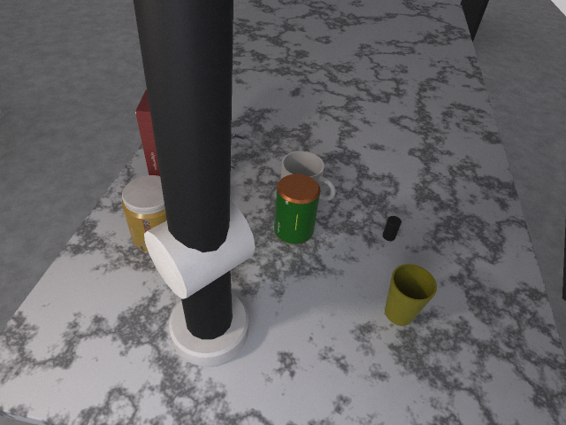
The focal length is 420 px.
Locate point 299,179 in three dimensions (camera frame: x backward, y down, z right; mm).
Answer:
(-718, -57, 28)

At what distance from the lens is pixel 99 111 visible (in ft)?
7.186

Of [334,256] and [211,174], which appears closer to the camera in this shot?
[211,174]

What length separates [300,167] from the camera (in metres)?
0.857

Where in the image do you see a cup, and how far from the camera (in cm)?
(411, 287), 65.7 cm

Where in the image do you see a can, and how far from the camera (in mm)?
[296,208], 690 mm

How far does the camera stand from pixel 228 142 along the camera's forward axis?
1.205ft

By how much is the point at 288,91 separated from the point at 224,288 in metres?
0.757

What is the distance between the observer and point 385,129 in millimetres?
1039

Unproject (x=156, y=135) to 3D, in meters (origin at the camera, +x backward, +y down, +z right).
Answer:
(-0.346, -0.064, -0.105)

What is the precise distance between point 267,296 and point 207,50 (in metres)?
0.466

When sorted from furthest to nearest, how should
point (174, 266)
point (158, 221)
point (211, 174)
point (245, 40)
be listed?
point (245, 40), point (158, 221), point (174, 266), point (211, 174)

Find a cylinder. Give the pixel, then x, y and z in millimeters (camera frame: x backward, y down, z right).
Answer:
(392, 227), at (-754, 28, 197)

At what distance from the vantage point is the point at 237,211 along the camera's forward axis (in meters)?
0.475

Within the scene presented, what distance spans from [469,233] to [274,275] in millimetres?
391

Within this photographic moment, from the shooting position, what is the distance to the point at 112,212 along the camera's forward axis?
787 millimetres

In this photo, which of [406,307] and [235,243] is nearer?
[235,243]

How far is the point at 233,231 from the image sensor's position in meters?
0.465

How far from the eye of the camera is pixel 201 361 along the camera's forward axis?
0.577 m

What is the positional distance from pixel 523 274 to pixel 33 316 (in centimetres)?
81.1
